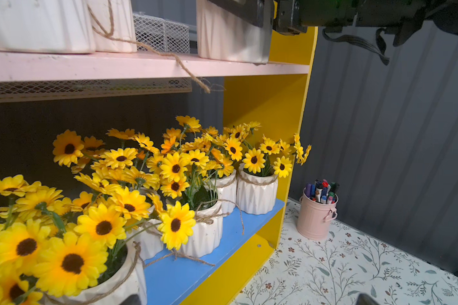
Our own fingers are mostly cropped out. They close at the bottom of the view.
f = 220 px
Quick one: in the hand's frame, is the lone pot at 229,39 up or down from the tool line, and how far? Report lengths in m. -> up: 0.111
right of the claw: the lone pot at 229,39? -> no
